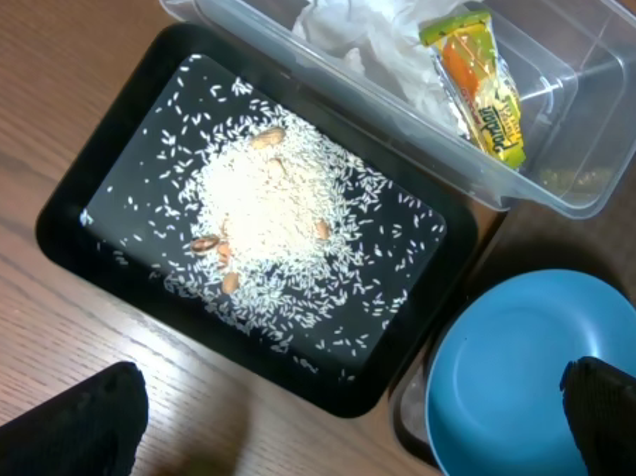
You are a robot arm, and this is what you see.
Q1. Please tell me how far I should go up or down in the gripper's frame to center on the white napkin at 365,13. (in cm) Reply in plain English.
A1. The gripper's vertical error to the white napkin at 365,13, expressed in its own frame, is 6.4cm up.

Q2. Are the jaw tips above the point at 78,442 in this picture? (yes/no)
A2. Yes.

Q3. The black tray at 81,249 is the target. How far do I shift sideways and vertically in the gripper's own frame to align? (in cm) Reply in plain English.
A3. The in-plane displacement from the gripper axis to the black tray at 81,249 amounts to 20.1cm left and 9.4cm down.

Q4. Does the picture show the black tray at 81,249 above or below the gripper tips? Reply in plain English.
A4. In the picture, the black tray at 81,249 is above the gripper tips.

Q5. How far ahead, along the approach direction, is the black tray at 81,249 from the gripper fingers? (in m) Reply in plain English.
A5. Moving straight along its axis, the tool tip reaches the level of the black tray at 81,249 after 0.222m.

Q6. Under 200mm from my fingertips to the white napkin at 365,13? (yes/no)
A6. no

